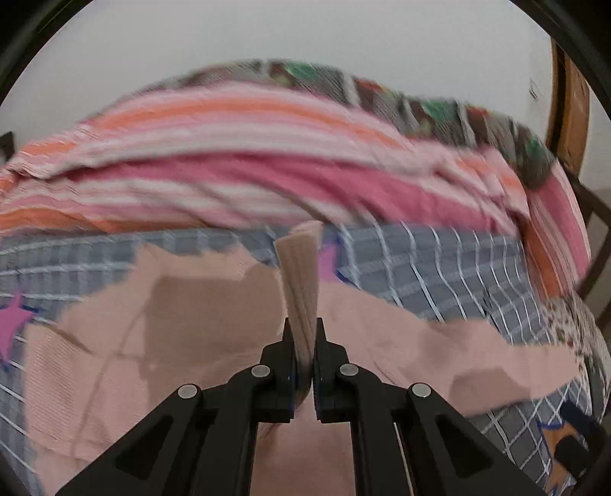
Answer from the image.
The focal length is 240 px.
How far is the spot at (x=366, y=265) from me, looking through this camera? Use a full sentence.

The range from the camera to the spot at (x=366, y=265) is 26.5 centimeters.

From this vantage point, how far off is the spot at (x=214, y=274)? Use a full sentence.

From the viewpoint of this photo, the spot at (x=214, y=274) is 23.5 centimeters away.

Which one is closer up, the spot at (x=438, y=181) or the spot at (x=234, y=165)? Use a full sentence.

Of the spot at (x=438, y=181) and the spot at (x=234, y=165), the lower depth value goes to the spot at (x=234, y=165).

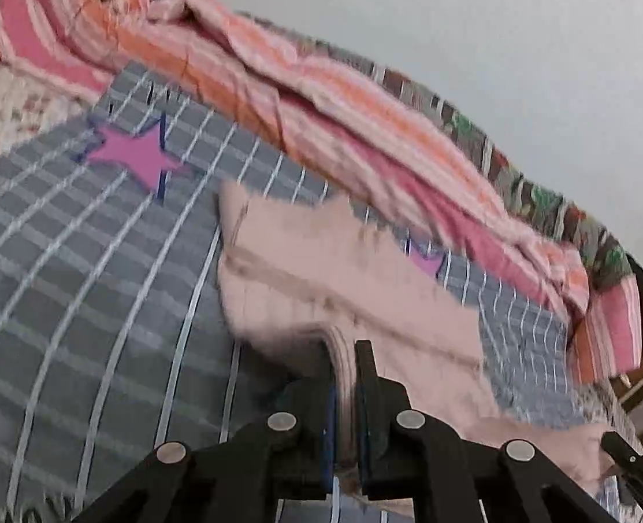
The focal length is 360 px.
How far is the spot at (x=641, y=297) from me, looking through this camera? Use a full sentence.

The range from the camera to the spot at (x=641, y=297) is 68.6 centimeters.

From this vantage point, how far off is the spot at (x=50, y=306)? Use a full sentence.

From the viewpoint of this photo, the spot at (x=50, y=306) is 18.8 centimeters away.

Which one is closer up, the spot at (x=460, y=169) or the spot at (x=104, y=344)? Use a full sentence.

Of the spot at (x=460, y=169) and the spot at (x=104, y=344), the lower depth value goes to the spot at (x=104, y=344).

